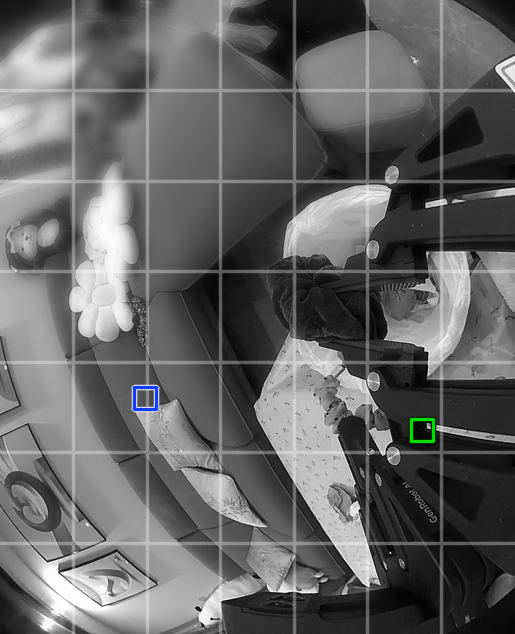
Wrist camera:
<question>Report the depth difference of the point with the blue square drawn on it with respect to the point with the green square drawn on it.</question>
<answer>About 1.137 meters</answer>
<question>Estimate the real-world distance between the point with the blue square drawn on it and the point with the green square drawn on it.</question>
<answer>About 1.412 meters</answer>
